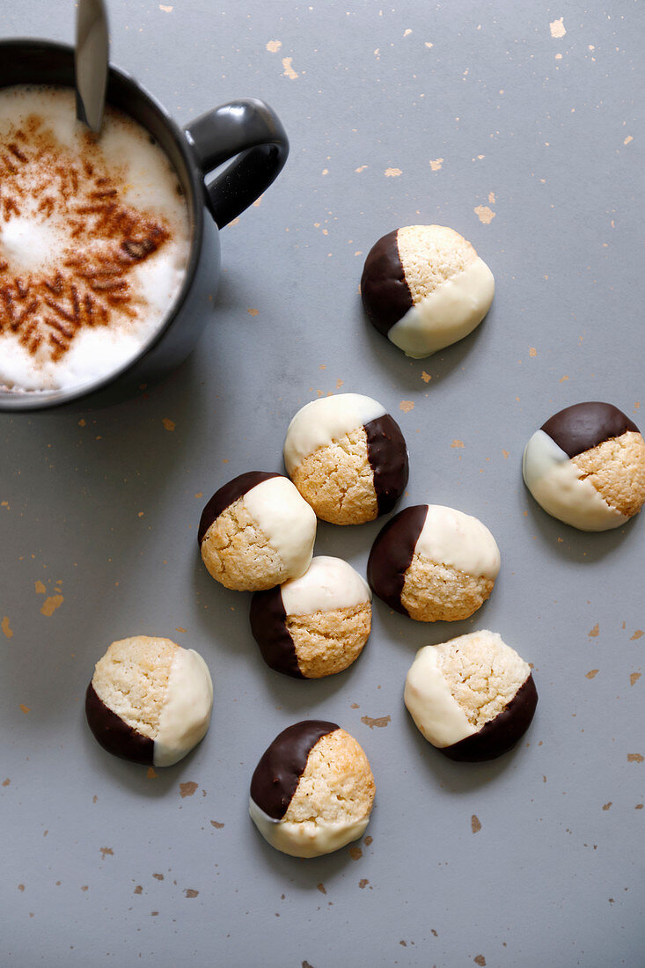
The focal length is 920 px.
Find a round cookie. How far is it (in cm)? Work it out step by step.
Location: (311, 790)
Edges: (295, 855), (329, 722)
Span in the image = √((329 - 295)² + (855 - 722)²) = 137 px
Actual span ≈ 4.2 cm
Distance = focal length × actual span / span in the image = 920 × 4.2 / 137 = 28.2 cm
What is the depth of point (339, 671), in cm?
29.7
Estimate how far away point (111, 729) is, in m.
0.283
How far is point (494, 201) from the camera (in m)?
0.305
